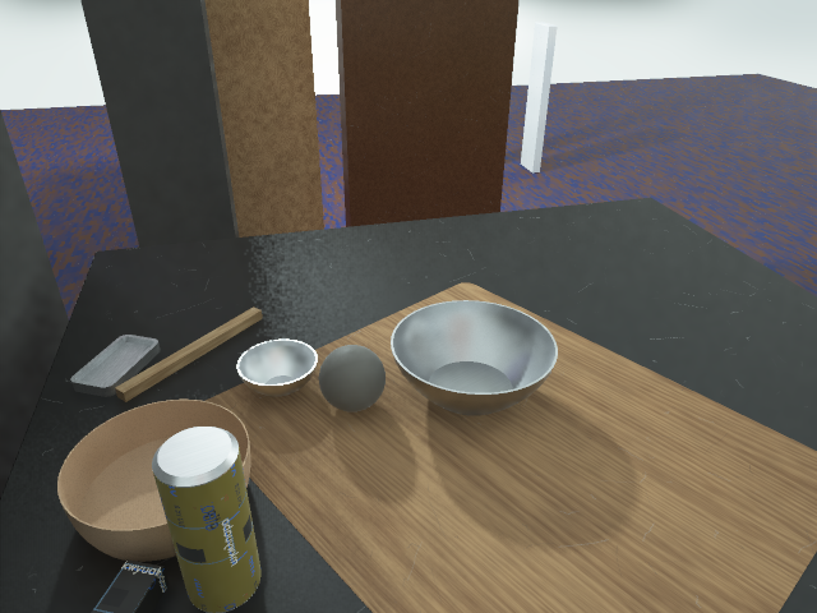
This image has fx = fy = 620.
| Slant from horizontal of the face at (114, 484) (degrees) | 0 |
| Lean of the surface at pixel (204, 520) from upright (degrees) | 0 |
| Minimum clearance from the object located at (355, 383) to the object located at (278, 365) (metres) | 0.01 |
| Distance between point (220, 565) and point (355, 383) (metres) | 0.21 |
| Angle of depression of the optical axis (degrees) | 31 |
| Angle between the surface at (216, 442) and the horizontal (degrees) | 0 |
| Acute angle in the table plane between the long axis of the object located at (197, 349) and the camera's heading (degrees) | 33 |
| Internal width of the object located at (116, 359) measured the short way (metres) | 0.04 |
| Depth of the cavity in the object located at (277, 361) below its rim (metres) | 0.03 |
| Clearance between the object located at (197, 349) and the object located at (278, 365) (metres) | 0.08 |
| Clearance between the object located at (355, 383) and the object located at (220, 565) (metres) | 0.16 |
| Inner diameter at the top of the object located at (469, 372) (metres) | 0.16 |
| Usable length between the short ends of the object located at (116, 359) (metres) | 0.09 |
